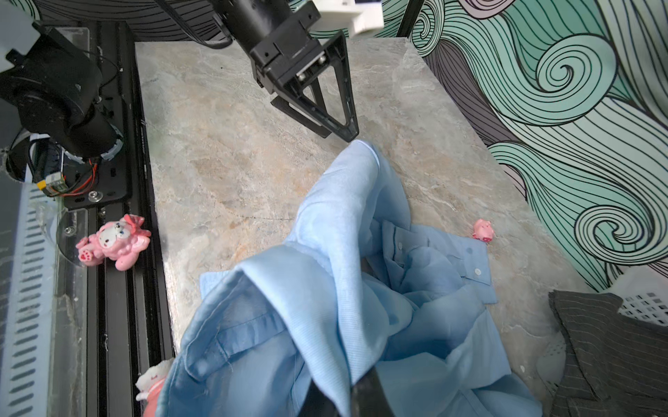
The spot at (225, 233) — depth?
[a] 36.1 cm
[b] 16.8 cm
[a] 36.1 cm

What's the distance to the spot at (136, 35) from the camera position?
[a] 106.5 cm
[b] 49.8 cm
[b] 49.8 cm

What's farther from the viewpoint: the spot at (413, 80) or the spot at (243, 44)?
[a] the spot at (243, 44)
[b] the spot at (413, 80)
[b] the spot at (413, 80)

What's the z-distance of the spot at (522, 332) from the camera?
[a] 40.2 cm
[b] 26.2 cm
[a] 40.2 cm

Give me the range from the camera to the spot at (475, 212).
[a] 90.8 cm
[b] 27.1 cm
[c] 49.6 cm
[d] 166.1 cm
[c] 49.6 cm

What's the z-distance of the spot at (158, 281) from the camera?
[a] 49.6 cm
[b] 12.7 cm
[c] 20.0 cm
[d] 31.5 cm
[d] 31.5 cm

